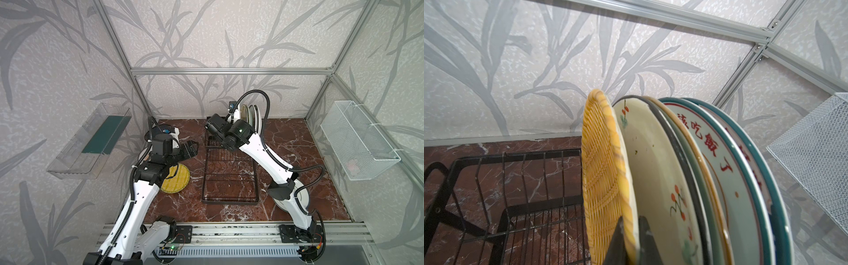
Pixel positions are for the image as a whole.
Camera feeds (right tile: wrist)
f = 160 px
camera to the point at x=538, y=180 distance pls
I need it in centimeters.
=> 42.6 cm.
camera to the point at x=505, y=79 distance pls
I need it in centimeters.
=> 39.0 cm.
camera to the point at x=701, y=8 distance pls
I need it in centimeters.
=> 41.9 cm.
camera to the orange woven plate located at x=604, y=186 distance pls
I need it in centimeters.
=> 16.7 cm.
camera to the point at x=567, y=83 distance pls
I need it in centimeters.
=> 45.0 cm.
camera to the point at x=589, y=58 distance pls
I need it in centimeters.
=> 42.0 cm.
